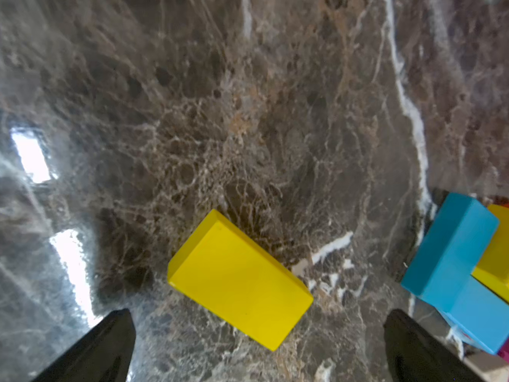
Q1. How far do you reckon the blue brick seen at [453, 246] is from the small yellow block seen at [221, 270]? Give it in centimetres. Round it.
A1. Roughly 13 centimetres

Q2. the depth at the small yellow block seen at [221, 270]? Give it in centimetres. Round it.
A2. Roughly 10 centimetres

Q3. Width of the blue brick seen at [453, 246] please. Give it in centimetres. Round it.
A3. Roughly 3 centimetres

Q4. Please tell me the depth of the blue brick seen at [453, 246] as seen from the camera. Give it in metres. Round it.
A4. Roughly 0.14 metres

